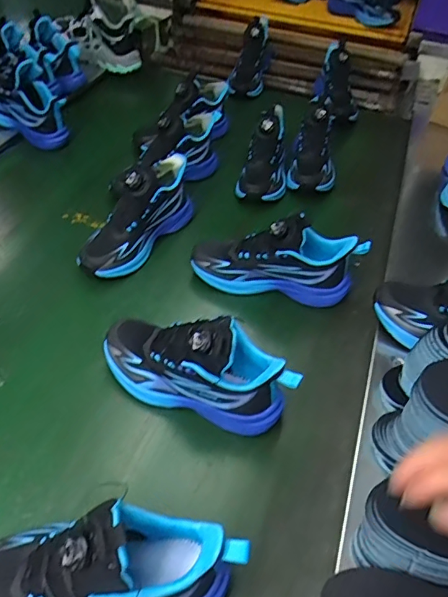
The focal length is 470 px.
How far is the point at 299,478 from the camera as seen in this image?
53.8 centimetres

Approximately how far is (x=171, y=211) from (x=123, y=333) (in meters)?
0.268

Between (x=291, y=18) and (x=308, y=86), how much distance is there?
0.782 feet

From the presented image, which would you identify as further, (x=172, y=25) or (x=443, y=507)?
(x=172, y=25)

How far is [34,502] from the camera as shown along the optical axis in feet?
1.637

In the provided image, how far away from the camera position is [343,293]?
69.1cm

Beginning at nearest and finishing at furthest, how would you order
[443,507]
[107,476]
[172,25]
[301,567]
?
[443,507] → [301,567] → [107,476] → [172,25]

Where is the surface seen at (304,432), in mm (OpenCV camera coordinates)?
(98, 164, 575)

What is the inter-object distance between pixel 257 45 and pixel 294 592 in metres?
1.085

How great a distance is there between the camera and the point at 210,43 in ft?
4.266

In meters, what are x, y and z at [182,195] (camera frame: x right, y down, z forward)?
(-0.069, -0.172, 0.788)

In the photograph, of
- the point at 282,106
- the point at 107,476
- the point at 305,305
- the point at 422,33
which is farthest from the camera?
the point at 422,33

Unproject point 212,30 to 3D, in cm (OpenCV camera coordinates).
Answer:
(-3.1, -72.7, 127.7)

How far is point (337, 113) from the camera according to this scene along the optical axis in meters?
1.021

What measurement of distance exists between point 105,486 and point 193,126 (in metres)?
0.613

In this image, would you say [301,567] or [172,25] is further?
[172,25]

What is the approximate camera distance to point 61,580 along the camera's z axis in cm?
37.7

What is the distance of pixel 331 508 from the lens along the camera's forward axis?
508mm

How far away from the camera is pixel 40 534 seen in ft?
1.430

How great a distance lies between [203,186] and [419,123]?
1.730 ft

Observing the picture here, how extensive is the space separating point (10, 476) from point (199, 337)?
0.256 metres

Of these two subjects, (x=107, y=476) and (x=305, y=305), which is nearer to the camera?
(x=107, y=476)

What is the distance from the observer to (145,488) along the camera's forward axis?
529mm
